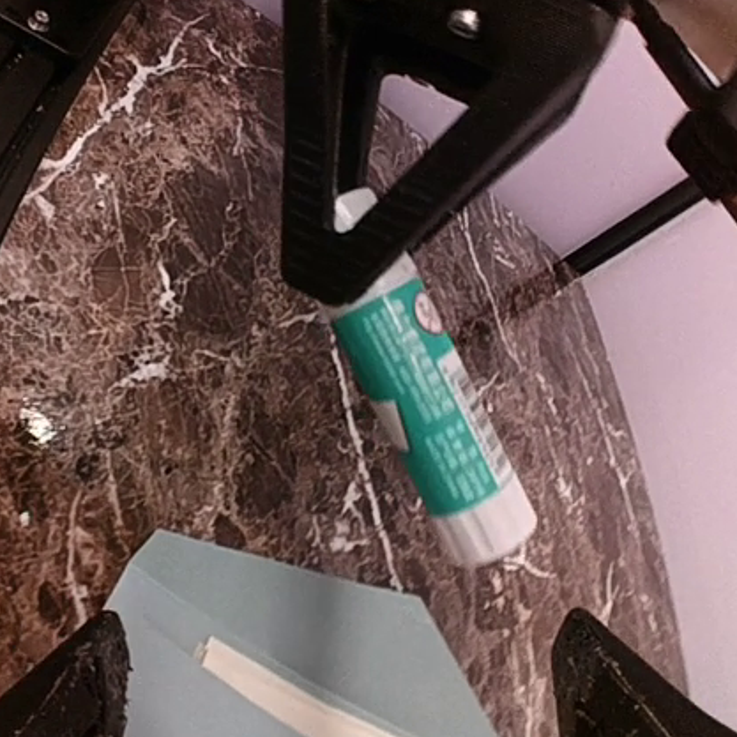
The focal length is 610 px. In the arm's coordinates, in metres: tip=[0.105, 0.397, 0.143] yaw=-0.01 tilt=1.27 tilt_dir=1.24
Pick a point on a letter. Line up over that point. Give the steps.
Letter: at (303, 713)
Where the gripper would land: (58, 674)
Error right in the picture: about 0.101 m
Error up in the picture: about -0.001 m
Picture right, in the arm's axes = (cos(yaw), sin(yaw)) = (cos(-0.01), sin(-0.01)) = (1.000, -0.010)
Picture up, in the arm's axes = (-sin(yaw), cos(yaw)) = (0.010, 1.000)
Move = error right * picture right + error up * picture up = 0.101 * (1.000, -0.010) + (-0.001) * (0.010, 1.000) = (0.101, -0.002) m
New position = tip + move = (0.105, 0.397) + (0.101, -0.002) = (0.206, 0.395) m
Length of the move = sqrt(0.101^2 + (-0.002)^2) = 0.101 m
Already lined up (within 0.02 m)? 0.101 >= 0.02, so no
